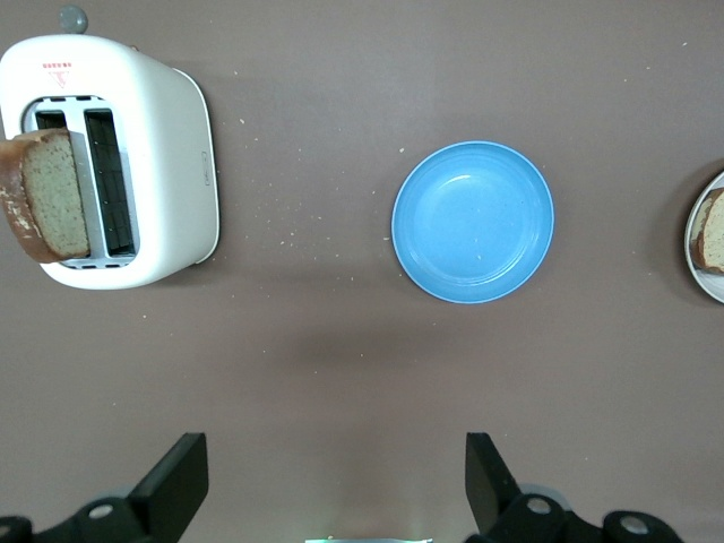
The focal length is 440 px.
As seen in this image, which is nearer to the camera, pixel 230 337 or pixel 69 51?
pixel 69 51

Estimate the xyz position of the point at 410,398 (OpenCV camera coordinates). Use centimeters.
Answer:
(6.2, 17.1, 61.2)

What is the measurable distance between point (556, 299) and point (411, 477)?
1.082 ft

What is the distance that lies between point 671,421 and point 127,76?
2.569 feet

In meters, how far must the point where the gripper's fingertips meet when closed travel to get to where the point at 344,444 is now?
0.497

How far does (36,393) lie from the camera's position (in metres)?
0.610

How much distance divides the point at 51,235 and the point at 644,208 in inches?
25.27

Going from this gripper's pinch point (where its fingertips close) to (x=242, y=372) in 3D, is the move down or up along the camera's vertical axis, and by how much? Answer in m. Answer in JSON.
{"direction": "down", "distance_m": 0.070}

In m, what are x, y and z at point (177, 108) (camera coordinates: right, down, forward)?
(-0.188, -0.168, 0.433)

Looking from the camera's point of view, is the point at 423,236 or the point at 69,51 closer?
the point at 69,51

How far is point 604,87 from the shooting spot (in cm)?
52.0

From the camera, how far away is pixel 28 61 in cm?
36.2

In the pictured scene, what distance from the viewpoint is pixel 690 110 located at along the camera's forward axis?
526 millimetres

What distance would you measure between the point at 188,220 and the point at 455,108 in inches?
13.09

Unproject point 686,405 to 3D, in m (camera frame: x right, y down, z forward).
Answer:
(0.453, 0.183, 0.615)

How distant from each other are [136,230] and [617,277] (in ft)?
1.865

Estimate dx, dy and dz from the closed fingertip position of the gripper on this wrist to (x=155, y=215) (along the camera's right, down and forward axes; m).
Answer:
(-0.181, -0.118, 0.233)

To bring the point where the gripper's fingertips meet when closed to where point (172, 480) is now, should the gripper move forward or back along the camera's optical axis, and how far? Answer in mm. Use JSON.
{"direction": "back", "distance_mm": 41}

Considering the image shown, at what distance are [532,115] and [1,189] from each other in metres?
0.529

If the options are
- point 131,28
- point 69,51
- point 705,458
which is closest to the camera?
point 69,51

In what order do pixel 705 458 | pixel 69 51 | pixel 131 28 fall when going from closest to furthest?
pixel 69 51 < pixel 131 28 < pixel 705 458

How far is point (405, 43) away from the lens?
1.668ft

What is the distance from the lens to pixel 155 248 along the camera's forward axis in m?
0.403

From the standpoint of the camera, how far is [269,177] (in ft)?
1.781

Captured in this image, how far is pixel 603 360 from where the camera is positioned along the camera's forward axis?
599 millimetres

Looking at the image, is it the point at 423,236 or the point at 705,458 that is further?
the point at 705,458

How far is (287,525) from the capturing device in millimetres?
661
